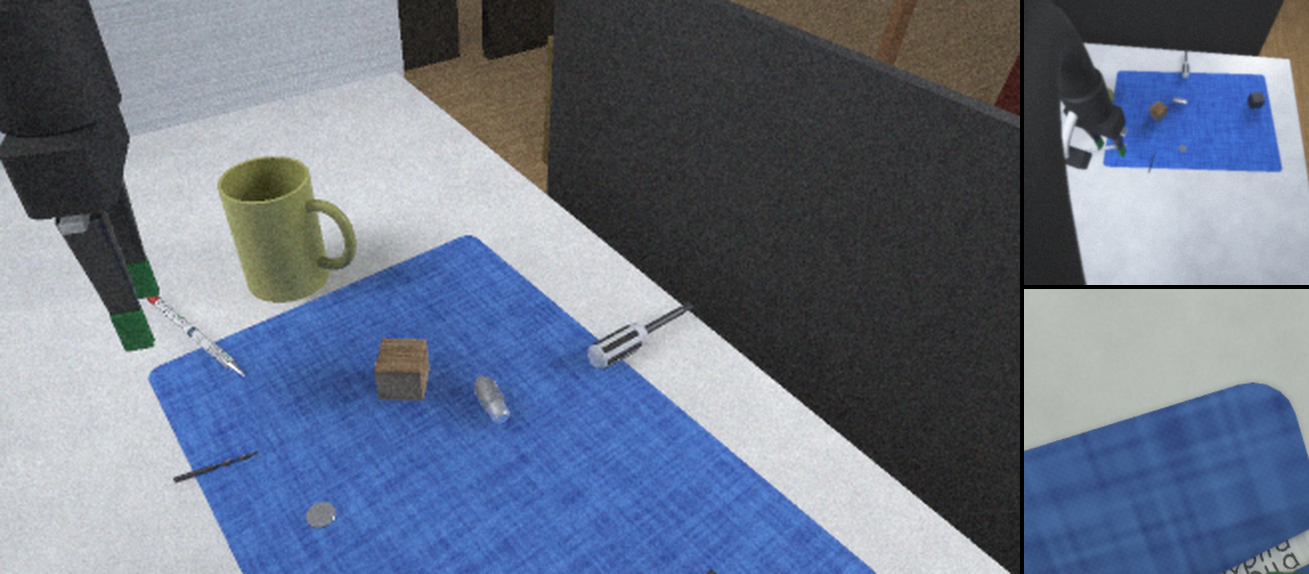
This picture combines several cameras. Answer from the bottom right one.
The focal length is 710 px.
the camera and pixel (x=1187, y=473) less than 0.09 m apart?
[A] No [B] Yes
A
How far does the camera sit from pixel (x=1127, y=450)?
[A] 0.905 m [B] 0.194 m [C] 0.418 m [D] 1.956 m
B
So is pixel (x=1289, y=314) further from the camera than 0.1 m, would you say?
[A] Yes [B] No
A
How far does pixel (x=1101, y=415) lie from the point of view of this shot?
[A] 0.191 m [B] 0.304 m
A
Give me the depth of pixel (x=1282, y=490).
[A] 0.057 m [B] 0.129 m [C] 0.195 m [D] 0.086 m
C
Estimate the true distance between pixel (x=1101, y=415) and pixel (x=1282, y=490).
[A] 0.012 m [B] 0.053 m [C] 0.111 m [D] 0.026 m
B
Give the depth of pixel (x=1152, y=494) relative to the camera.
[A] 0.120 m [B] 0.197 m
B
